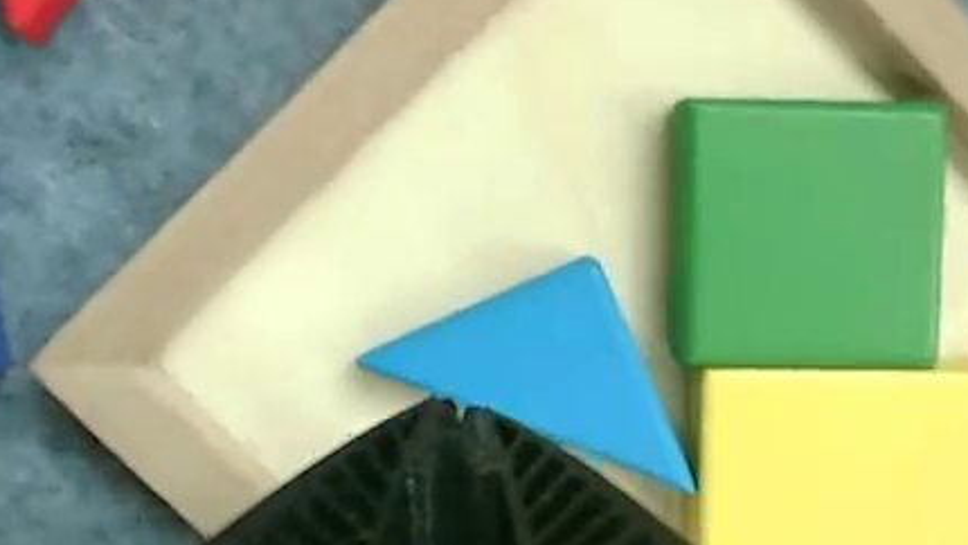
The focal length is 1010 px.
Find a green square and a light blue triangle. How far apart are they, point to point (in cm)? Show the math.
Green square: pixel (809, 237), depth ≈ 13.4 cm
Light blue triangle: pixel (541, 361), depth ≈ 13.5 cm
Gap across the image ≈ 3.9 cm
Depth gap = 13.5 − 13.4 = 0.1 cm
Straight-line distance = √(gap across the image² + depth gap²) = √(3.9² + 0.1²) = 3.9 cm
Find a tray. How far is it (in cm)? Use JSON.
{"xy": [372, 70], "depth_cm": 13.1}
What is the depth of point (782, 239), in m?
0.133
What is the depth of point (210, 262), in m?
0.132
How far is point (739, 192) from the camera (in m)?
0.133
